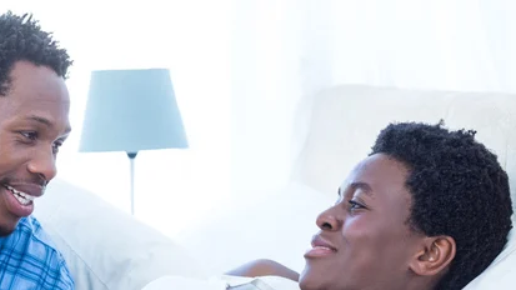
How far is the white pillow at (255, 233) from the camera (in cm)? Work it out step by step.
Edges: (177, 233), (316, 229)
Real size: about 32.6 cm
Size in pixels = sqrt((316 - 177)^2 + (233 - 229)^2) = 139 px
Focal length: about 950 px
Distance = focal length * real size / size in pixels = 950 * 32.6 / 139 = 222.8 cm
